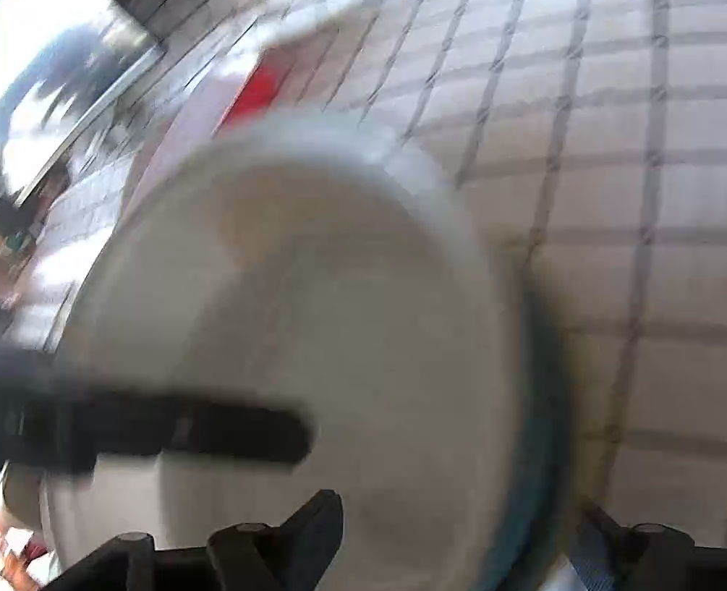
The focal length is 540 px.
Question: Is point (615, 169) or is point (680, 445) the farther one from the camera?
Answer: Point (615, 169) is further.

Question: Is point (677, 485) or is point (581, 247) the farther one from the camera?
Answer: Point (581, 247) is further.

Question: Is point (137, 111) or is point (723, 246) the farther one from the camera?
Answer: Point (137, 111) is further.

Question: How far is point (203, 121) from me, looking through this camera (centimeters)?
Answer: The camera is 51.0 cm from point (203, 121).

Question: Between point (137, 111) and point (680, 445), what's the distance (centimeters)?
Answer: About 83.4 cm.

